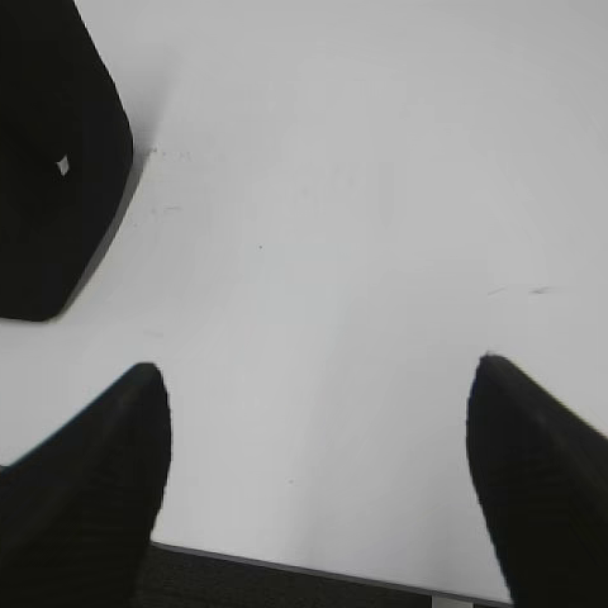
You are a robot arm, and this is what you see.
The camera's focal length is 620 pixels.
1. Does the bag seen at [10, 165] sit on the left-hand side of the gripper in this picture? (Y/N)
Y
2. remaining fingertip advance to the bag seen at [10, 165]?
205 mm
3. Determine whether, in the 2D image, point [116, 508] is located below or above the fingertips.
below
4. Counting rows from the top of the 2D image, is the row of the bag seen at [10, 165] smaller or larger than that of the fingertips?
smaller
